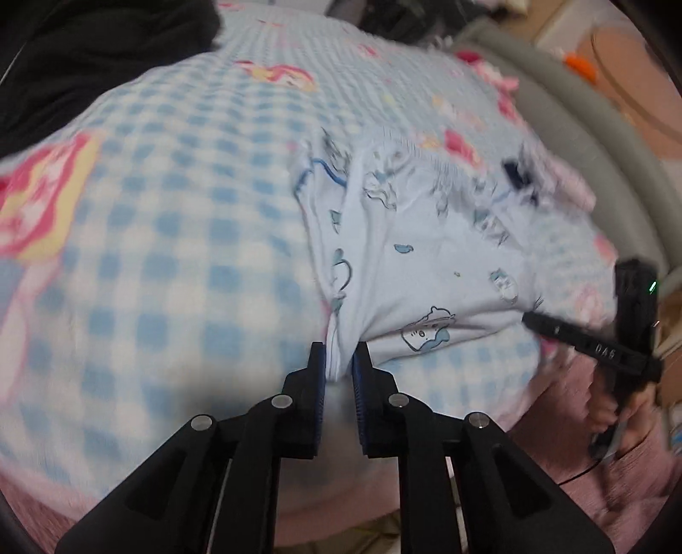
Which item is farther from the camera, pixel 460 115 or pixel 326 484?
pixel 460 115

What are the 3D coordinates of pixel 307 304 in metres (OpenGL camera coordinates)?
(-0.012, -0.010, -0.121)

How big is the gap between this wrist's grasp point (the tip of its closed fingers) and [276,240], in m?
0.064

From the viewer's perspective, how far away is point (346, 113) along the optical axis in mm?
255

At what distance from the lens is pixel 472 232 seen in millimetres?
205

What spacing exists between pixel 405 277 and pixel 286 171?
0.108 meters

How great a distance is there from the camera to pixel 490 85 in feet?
2.000

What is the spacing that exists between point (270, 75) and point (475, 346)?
0.371 m

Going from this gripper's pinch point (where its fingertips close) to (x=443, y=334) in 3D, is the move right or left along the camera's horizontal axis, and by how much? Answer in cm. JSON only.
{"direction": "right", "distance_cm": 6.8}

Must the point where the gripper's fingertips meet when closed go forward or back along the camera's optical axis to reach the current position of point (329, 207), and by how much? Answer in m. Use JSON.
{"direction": "forward", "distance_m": 0.025}

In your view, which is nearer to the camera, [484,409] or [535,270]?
[484,409]

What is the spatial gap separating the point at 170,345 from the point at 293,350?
5.0 cm

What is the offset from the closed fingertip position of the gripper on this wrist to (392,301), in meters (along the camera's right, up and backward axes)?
(0.030, 0.025, -0.003)

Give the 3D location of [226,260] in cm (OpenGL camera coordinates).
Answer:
(-4.9, 1.0, -11.1)

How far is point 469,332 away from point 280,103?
0.260m

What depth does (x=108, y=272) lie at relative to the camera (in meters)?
0.085

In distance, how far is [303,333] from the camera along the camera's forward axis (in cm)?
11.3

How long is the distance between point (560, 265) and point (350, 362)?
1.426 feet

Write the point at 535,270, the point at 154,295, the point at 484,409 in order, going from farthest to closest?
the point at 535,270
the point at 484,409
the point at 154,295

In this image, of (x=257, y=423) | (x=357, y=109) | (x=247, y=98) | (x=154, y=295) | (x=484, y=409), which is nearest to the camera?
(x=257, y=423)

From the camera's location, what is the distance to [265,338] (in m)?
0.101

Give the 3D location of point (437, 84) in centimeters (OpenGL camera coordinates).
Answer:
(31.9, 61.2, -59.3)

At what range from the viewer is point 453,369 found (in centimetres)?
15.5

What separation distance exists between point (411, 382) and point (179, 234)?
0.146 meters

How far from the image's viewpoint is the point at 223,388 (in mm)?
86

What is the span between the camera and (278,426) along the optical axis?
0.223 ft
